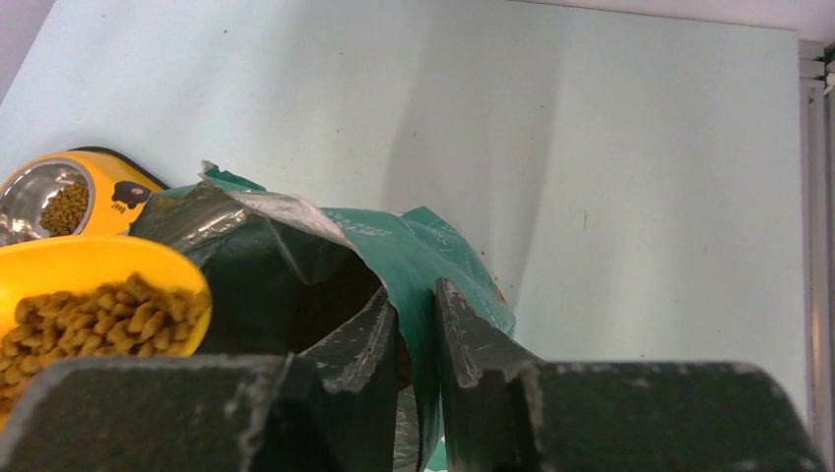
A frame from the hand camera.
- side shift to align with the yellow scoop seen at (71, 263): 10.9 cm to the left
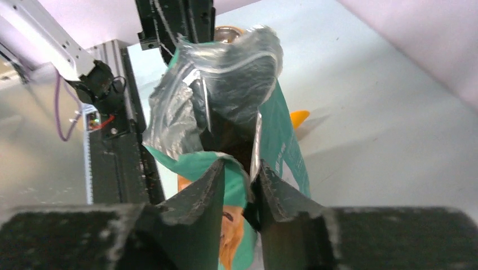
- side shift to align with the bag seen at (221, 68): 1.5 cm to the left
